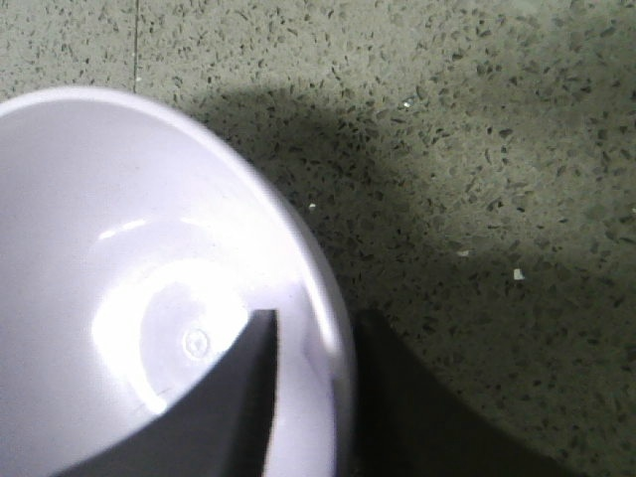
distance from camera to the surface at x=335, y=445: 9.9 cm.
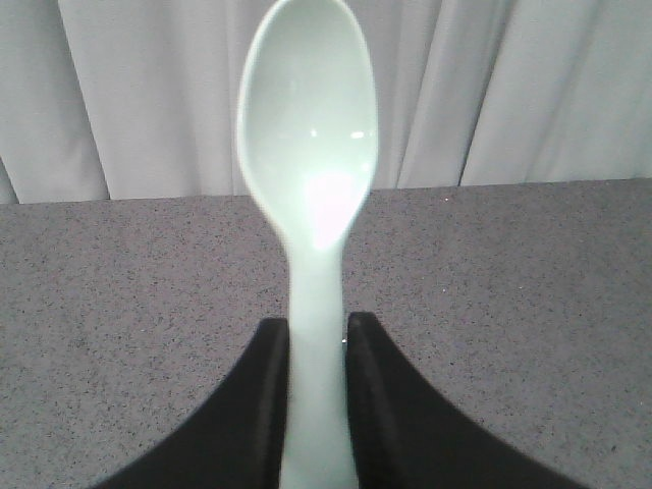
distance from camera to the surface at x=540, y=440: 44.7 cm.
